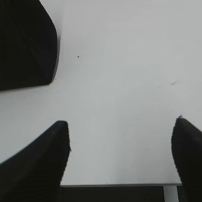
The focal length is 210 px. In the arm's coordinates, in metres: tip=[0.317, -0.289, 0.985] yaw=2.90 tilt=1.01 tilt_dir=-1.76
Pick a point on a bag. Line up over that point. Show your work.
Bag: pixel (17, 42)
Spot straight below the gripper: (130, 192)
Error right in the image ≈ -0.180 m
Error up in the image ≈ 0.220 m
Image right, in the arm's axes = (cos(yaw), sin(yaw)) = (cos(2.90), sin(2.90)) = (-0.971, 0.239)
Image up, in the arm's axes = (-sin(yaw), cos(yaw)) = (-0.239, -0.971)
Move = error right * image right + error up * image up = -0.180 * (-0.971, 0.239) + 0.220 * (-0.239, -0.971) = (0.122, -0.257) m
Goal = tip + move = (0.317, -0.289) + (0.122, -0.257) = (0.439, -0.546) m
Length of the move = sqrt(0.122^2 + (-0.257)^2) = 0.284 m
Already lined up (within 0.02 m)? 0.284 >= 0.02, so no
